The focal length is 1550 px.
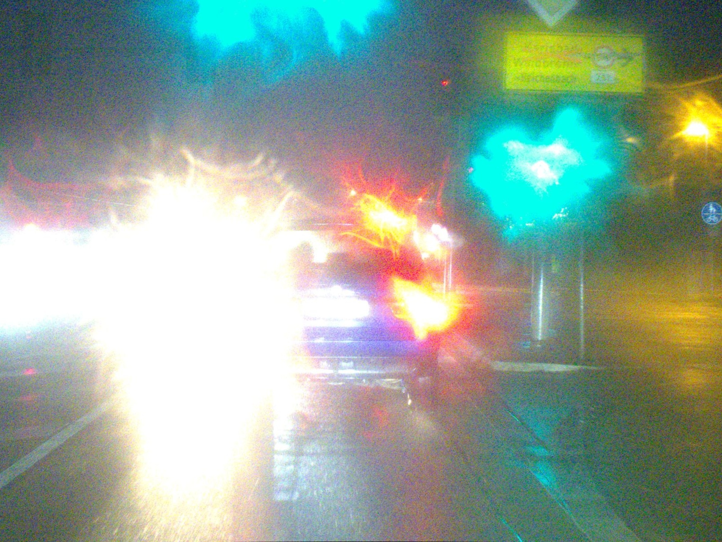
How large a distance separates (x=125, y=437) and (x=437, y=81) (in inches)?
476

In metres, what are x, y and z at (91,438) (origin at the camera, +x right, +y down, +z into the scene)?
(-2.09, 1.29, 12.00)

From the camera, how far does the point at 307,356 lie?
40.9 ft

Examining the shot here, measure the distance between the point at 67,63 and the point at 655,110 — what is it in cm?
1572

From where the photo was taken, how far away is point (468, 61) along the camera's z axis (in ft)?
75.2

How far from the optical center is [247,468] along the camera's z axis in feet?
33.9

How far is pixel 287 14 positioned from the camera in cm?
2271

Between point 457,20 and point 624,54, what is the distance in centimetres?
251

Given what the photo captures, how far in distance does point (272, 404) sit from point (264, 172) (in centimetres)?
186

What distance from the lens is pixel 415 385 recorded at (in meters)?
12.4

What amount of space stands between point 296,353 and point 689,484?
3.75 metres

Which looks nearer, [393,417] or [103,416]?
[393,417]

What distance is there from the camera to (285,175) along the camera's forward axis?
12.6 m

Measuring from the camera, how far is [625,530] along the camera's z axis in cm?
837

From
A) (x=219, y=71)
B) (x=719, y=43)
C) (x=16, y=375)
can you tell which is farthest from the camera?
(x=219, y=71)

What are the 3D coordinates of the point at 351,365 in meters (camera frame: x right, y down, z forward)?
(-0.07, 0.76, 12.47)

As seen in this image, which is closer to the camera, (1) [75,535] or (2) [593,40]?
(1) [75,535]

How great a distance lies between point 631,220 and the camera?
4262cm

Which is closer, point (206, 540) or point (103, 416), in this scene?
point (206, 540)

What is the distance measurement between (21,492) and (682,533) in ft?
13.4

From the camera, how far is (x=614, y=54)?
22.7 metres

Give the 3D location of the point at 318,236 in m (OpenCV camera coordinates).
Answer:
(-0.34, -0.27, 12.49)

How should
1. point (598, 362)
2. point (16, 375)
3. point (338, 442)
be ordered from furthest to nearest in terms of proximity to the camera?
point (598, 362) > point (16, 375) > point (338, 442)
